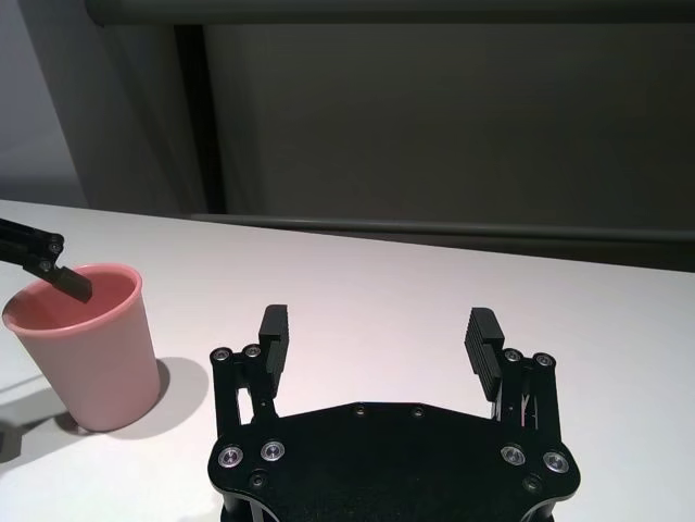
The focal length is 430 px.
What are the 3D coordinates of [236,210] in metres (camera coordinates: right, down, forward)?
(-0.267, -0.129, 1.004)

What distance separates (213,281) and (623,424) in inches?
13.23

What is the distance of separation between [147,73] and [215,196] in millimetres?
321

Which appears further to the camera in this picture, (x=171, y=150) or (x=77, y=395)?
(x=171, y=150)

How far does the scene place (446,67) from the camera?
0.78m

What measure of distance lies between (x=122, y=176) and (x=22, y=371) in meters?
0.47

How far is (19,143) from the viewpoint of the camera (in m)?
0.58

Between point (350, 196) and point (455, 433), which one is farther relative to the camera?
point (350, 196)

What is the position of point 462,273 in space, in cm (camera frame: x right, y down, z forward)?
(10.7, 0.7, 40.8)

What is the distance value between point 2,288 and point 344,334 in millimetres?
320

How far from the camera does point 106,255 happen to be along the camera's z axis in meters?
0.44

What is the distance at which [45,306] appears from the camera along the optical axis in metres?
0.24

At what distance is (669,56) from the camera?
73.1 cm

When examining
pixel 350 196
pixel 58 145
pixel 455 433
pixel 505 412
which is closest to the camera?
pixel 455 433

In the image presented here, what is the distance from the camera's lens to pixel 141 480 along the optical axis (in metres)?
0.23

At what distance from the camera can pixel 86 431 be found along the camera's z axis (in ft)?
0.84

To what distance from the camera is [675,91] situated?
756mm

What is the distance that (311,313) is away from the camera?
1.170 feet

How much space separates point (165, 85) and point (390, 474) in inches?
34.91

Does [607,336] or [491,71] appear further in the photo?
[491,71]

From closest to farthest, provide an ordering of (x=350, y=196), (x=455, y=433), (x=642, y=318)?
(x=455, y=433)
(x=642, y=318)
(x=350, y=196)

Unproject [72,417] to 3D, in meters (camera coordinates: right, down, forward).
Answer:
(-0.173, 0.094, 0.264)

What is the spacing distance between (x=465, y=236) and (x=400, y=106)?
0.28 metres
